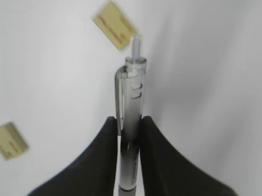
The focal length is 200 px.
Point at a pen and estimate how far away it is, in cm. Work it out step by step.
Position in the image: (131, 135)
Opposite edges: (116, 114), (141, 116)
Size in pixels = √((141 - 116)² + (116 - 114)²) = 25 px
Real size ≈ 1.4 cm
Depth = focal length × real size / size in pixels = 200 × 1.4 / 25 = 11.2 cm
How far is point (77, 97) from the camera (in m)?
0.192
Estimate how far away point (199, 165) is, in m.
0.219
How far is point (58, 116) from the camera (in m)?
0.198
